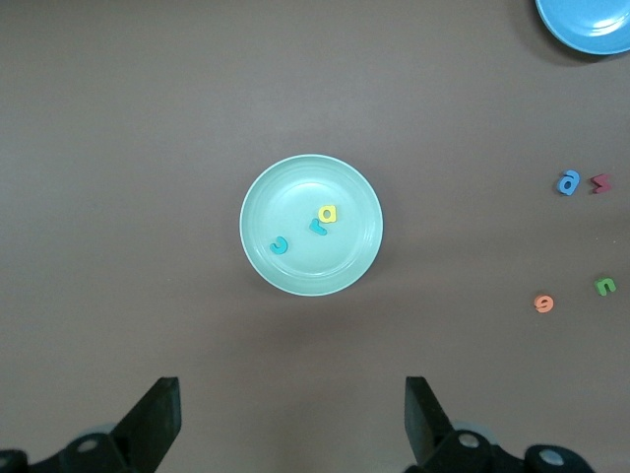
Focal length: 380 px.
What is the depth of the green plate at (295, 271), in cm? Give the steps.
Real span ≈ 19.8 cm
Opposite edges: (239, 225), (383, 225)
Apparent span = 383 − 239 = 144 px
Distance = focal length × real span / apparent span = 380 × 19.8 / 144 = 52.2 cm
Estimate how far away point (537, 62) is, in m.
0.519
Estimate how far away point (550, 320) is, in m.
0.577
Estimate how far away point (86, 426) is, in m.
0.595
